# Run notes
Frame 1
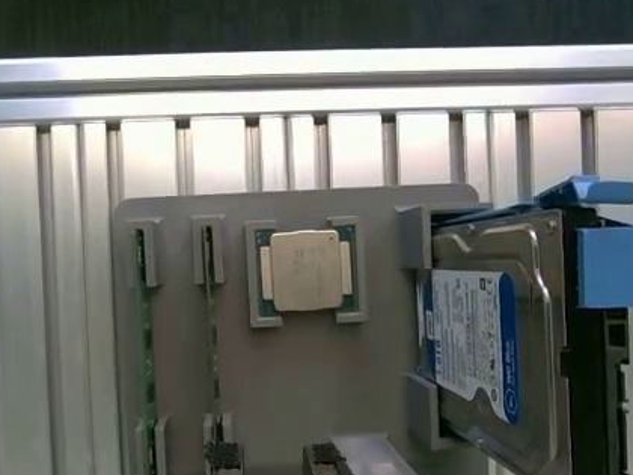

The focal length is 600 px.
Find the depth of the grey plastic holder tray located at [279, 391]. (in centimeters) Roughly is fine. The range from the camera to the grey plastic holder tray located at [279, 391] is 33cm.
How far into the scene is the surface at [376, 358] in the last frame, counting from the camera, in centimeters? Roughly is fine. Relative to the camera, the surface at [376, 358] in the last frame sits at a depth of 34cm.
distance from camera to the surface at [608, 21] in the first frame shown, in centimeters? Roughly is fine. Seen from the camera, the surface at [608, 21] in the first frame shown lies at a depth of 134cm.
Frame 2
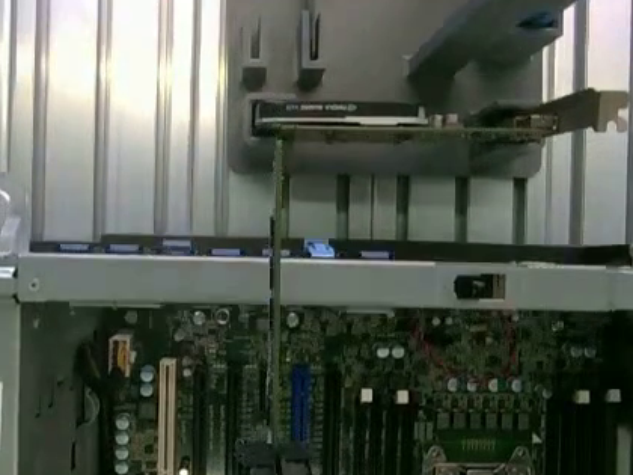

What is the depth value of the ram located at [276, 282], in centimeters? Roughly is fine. The estimated depth of the ram located at [276, 282] from the camera is 22cm.
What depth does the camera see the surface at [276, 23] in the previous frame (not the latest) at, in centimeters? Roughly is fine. The surface at [276, 23] in the previous frame (not the latest) appears at a camera distance of 122cm.
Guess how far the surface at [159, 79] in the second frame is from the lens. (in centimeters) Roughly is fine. The depth at the surface at [159, 79] in the second frame is 38cm.
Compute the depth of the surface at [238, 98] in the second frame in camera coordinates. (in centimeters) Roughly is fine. Relative to the camera, the surface at [238, 98] in the second frame sits at a depth of 38cm.
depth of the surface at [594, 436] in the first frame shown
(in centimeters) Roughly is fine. The surface at [594, 436] in the first frame shown sits 20cm from the camera.
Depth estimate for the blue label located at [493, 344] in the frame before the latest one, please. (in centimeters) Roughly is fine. The blue label located at [493, 344] in the frame before the latest one sits 25cm from the camera.
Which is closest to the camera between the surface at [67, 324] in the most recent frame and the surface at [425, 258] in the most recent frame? Between the surface at [67, 324] in the most recent frame and the surface at [425, 258] in the most recent frame, the one closer to the camera is the surface at [67, 324] in the most recent frame.
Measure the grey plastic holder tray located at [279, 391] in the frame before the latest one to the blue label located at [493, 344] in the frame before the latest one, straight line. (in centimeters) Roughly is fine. The straight-line distance between the grey plastic holder tray located at [279, 391] in the frame before the latest one and the blue label located at [493, 344] in the frame before the latest one is 13cm.
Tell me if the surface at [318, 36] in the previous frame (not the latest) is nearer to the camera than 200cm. Yes.
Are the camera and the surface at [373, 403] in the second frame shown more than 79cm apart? No.
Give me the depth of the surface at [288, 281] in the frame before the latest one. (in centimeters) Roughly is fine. The camera's distance to the surface at [288, 281] in the frame before the latest one comes out to 32cm.
